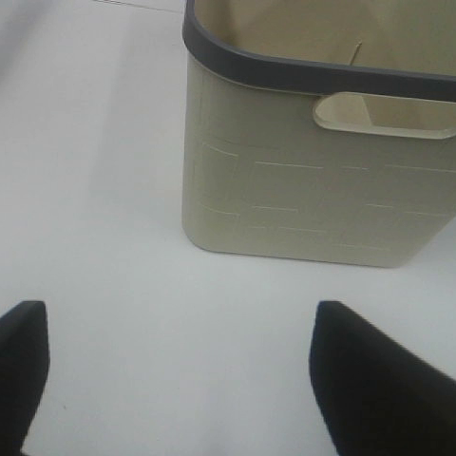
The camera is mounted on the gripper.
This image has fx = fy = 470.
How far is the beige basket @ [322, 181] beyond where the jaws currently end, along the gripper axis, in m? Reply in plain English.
The along-axis distance from the fingertips to the beige basket @ [322, 181] works out to 0.21 metres.
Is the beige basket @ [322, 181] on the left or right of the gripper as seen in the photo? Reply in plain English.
For alignment with the beige basket @ [322, 181], the direction of travel is right.
